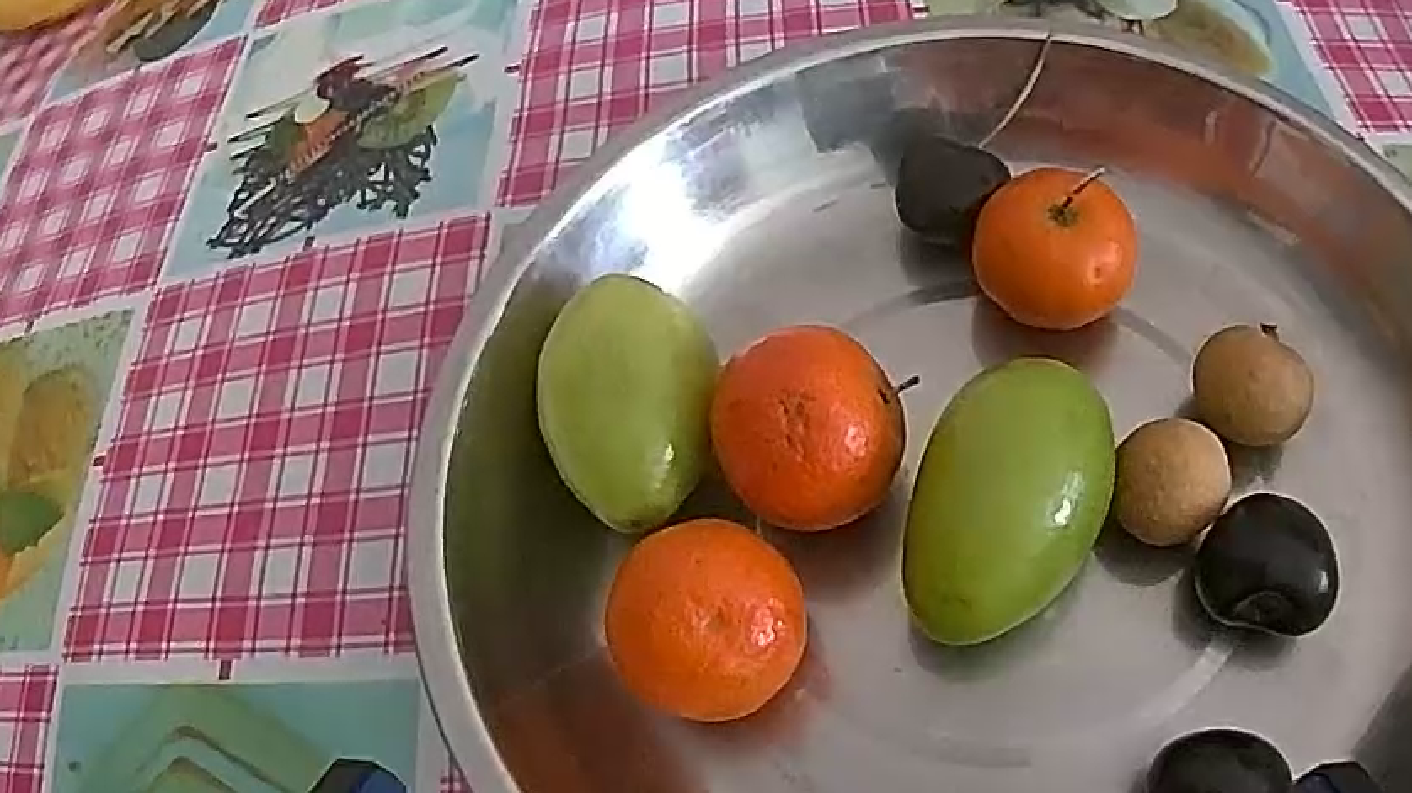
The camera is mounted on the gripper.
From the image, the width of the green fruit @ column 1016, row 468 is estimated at 0.034 meters.
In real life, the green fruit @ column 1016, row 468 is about 0.055 meters long.
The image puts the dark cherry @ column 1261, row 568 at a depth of 0.182 meters.
